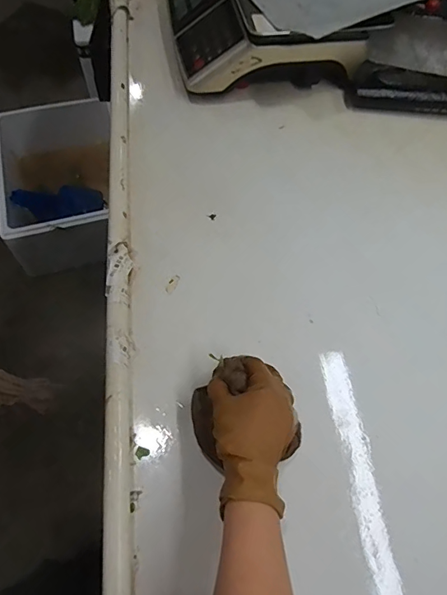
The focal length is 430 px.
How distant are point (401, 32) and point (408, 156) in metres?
0.269

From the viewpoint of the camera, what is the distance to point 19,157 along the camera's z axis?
1.600 meters

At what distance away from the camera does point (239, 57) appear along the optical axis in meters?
0.667

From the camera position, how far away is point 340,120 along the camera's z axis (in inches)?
28.47

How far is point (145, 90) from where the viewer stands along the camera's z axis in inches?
28.03

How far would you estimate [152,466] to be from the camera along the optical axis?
1.520ft

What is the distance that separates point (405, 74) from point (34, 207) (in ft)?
3.856

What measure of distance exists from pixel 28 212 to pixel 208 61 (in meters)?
0.939

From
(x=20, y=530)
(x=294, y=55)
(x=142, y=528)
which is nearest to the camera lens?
(x=142, y=528)

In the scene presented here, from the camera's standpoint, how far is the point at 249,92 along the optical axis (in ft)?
2.428

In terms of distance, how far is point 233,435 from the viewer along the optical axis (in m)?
0.397

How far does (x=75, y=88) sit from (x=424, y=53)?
1733mm

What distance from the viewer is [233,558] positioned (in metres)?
0.333

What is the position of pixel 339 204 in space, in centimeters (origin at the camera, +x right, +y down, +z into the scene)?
(19.6, -15.7, 71.7)

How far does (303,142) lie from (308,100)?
0.317ft

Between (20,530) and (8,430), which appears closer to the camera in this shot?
(20,530)

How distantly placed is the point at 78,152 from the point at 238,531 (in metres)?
1.579

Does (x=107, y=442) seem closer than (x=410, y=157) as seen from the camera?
Yes

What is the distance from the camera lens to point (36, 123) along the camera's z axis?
1.550 metres

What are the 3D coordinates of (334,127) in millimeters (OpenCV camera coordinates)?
(188, -287, 715)

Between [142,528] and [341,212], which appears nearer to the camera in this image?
[142,528]

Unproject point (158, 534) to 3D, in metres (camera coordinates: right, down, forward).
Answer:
(-0.064, 0.237, 0.442)

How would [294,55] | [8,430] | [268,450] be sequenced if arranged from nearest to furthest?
[268,450], [294,55], [8,430]
